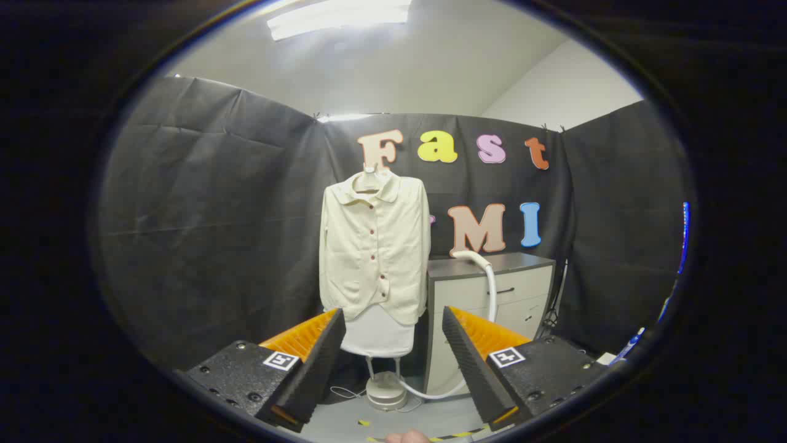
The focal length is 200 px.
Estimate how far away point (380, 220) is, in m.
0.731
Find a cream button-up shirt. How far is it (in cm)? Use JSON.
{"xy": [375, 240], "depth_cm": 72.2}
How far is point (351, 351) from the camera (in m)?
0.676
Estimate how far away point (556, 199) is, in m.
1.016
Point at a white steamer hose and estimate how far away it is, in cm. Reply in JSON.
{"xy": [465, 254], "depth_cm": 81.7}
